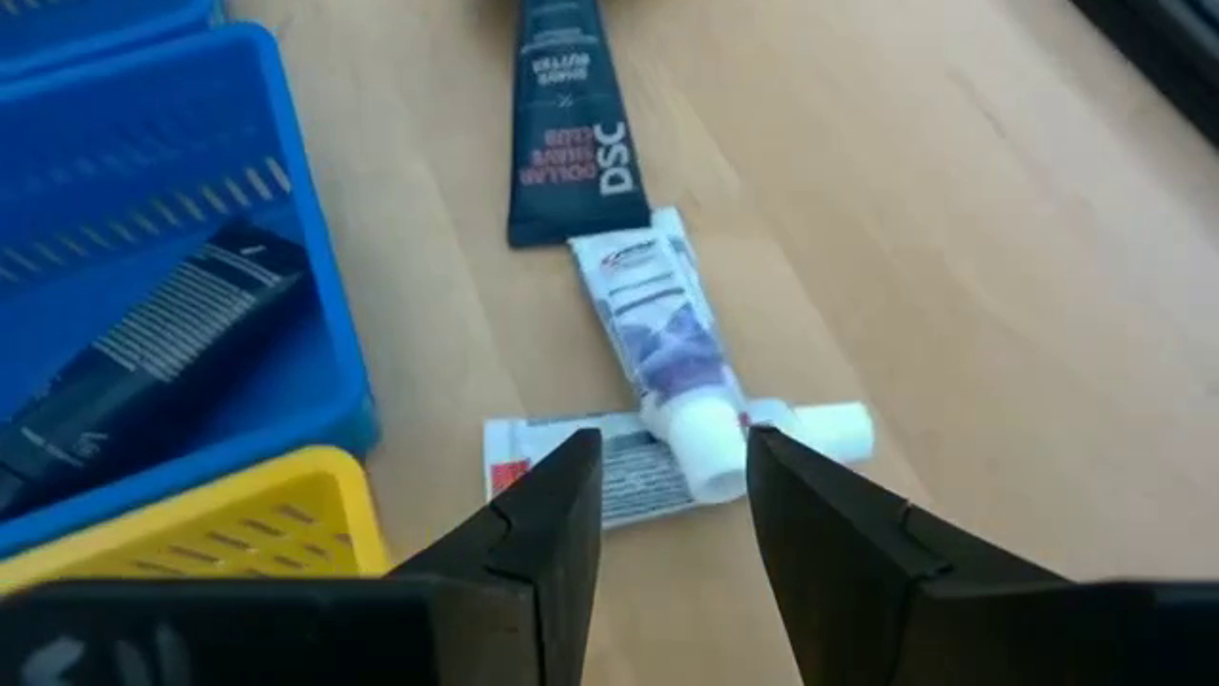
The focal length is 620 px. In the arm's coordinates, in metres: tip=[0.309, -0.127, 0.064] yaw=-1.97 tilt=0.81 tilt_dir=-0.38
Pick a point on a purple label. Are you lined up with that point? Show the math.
Purple label: at (656, 343)
Going straight down, the gripper lands at: (658, 504)
Gap right in the image ≈ -0.001 m
Gap up in the image ≈ 0.035 m
Image right, in the arm's axes = (cos(yaw), sin(yaw)) = (cos(-1.97), sin(-1.97)) = (-0.389, -0.921)
Image up, in the arm's axes = (-sin(yaw), cos(yaw)) = (0.921, -0.389)
Move = gap right × image right + gap up × image up = -0.001 × (-0.389, -0.921) + 0.035 × (0.921, -0.389) = (0.033, -0.013) m
Goal = tip + move = (0.309, -0.127) + (0.033, -0.013) = (0.342, -0.140) m
Distance to move = √(0.033² + (-0.013)²) = 0.035 m
Lined up (within 0.02 m)? 0.035 ≥ 0.02, so no
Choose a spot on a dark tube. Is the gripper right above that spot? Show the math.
Dark tube: at (568, 121)
Going straight down, the gripper lands at: (658, 504)
Gap right in the image ≈ -0.026 m
Gap up in the image ≈ 0.120 m
Image right, in the arm's axes = (cos(yaw), sin(yaw)) = (cos(-1.97), sin(-1.97)) = (-0.389, -0.921)
Image up, in the arm's axes = (-sin(yaw), cos(yaw)) = (0.921, -0.389)
Move = gap right × image right + gap up × image up = -0.026 × (-0.389, -0.921) + 0.120 × (0.921, -0.389) = (0.121, -0.023) m
Goal = tip + move = (0.309, -0.127) + (0.121, -0.023) = (0.430, -0.150) m
Distance to move = √(0.121² + (-0.023)²) = 0.123 m
Lined up (within 0.02 m)? 0.123 ≥ 0.02, so no
